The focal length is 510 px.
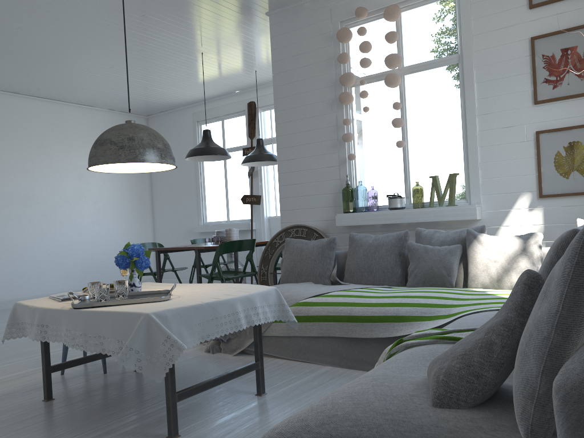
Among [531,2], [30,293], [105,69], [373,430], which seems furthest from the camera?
[30,293]

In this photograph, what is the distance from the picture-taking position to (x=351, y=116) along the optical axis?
5.51m

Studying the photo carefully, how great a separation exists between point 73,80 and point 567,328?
28.1ft

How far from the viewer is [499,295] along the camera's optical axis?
362cm

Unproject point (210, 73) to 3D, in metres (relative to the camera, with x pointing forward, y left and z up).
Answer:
(8.23, 1.32, 2.52)

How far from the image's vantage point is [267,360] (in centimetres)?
429

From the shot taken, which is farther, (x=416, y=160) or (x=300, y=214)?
(x=300, y=214)

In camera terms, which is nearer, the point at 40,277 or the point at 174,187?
the point at 40,277

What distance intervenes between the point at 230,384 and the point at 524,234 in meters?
2.86

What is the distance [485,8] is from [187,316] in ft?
12.7

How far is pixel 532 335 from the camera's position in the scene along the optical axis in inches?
50.9

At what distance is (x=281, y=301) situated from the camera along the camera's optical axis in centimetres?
353

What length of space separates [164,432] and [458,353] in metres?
1.93

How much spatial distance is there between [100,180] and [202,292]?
7493 millimetres

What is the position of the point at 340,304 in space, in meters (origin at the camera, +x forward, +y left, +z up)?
(4.04, -0.39, -0.61)

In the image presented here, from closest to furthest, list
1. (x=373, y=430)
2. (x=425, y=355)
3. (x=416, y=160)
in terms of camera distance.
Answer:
(x=373, y=430) → (x=425, y=355) → (x=416, y=160)

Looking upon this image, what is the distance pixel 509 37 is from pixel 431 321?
273 centimetres

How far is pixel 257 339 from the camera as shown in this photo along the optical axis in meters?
3.39

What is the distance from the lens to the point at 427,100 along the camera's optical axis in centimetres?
503

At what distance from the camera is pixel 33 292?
8.87 meters

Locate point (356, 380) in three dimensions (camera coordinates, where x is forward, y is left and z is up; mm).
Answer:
(2048, -260, -615)

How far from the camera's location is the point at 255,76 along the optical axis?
8.08 meters

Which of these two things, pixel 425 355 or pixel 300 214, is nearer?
pixel 425 355
